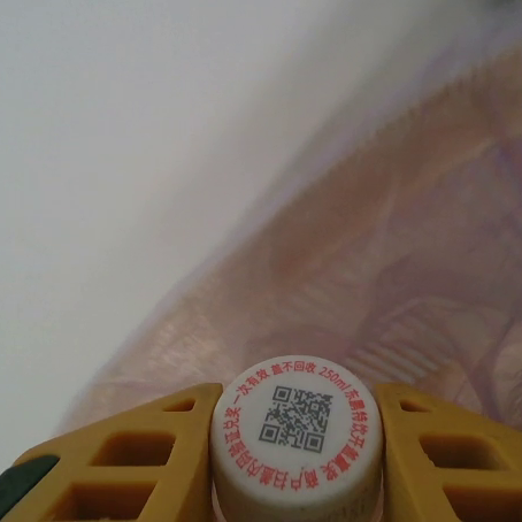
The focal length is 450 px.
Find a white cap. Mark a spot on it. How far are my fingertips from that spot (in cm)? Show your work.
Where the fingertips would meet: at (300, 406), depth ≈ 9.4 cm
White cap: at (296, 427), depth ≈ 6.8 cm
Forward = object depth − fingertip depth = 6.8 − 9.4 = -2.6 cm
Right of the fingertips ≈ -0.1 cm
Down from the fingertips ≈ -0.6 cm
Straight-line distance = √(forward² + right² + down²) = √((-2.6)² + (-0.1)² + (-0.6)²) = 2.7 cm
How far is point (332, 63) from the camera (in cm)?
28.6
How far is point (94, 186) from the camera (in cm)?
26.7
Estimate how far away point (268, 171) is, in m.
0.308
